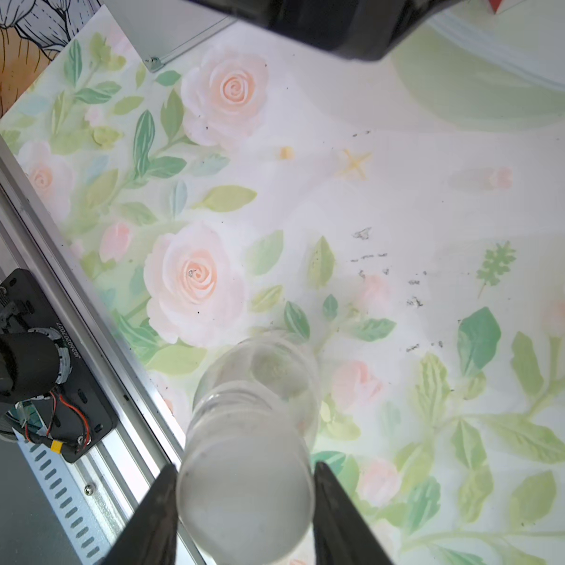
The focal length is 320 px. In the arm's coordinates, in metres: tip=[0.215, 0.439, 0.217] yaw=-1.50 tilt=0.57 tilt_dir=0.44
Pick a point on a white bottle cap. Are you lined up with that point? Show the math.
White bottle cap: pixel (243, 504)
Where the gripper would land: (246, 475)
Error right in the image: about 0.002 m
Error up in the image: about -0.002 m
Image right, in the arm's axes = (cos(yaw), sin(yaw)) = (cos(-1.50), sin(-1.50)) = (0.071, -0.997)
Image up, in the arm's axes = (-sin(yaw), cos(yaw)) = (0.997, 0.071)
Move = error right * image right + error up * image up = 0.002 * (0.071, -0.997) + (-0.002) * (0.997, 0.071) = (-0.002, -0.002) m
Goal = tip + move = (0.215, 0.439) + (-0.002, -0.002) = (0.213, 0.437) m
Length of the move = sqrt((-0.002)^2 + (-0.002)^2) = 0.003 m
Lined up (within 0.02 m)? 0.003 < 0.02, so yes
